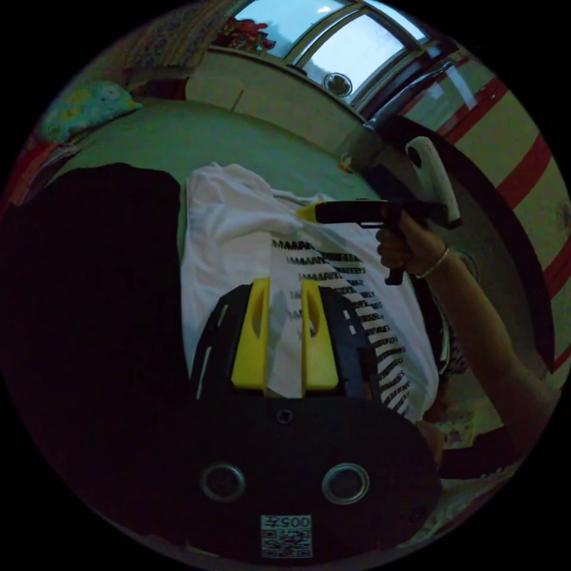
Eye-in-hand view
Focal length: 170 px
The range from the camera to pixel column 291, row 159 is 69.1 cm.
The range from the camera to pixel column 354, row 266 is 46.3 cm.
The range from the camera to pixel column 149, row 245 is 15.5 cm.
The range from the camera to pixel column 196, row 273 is 20.4 cm.
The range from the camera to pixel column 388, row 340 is 38.1 cm.
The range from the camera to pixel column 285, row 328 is 26.4 cm.
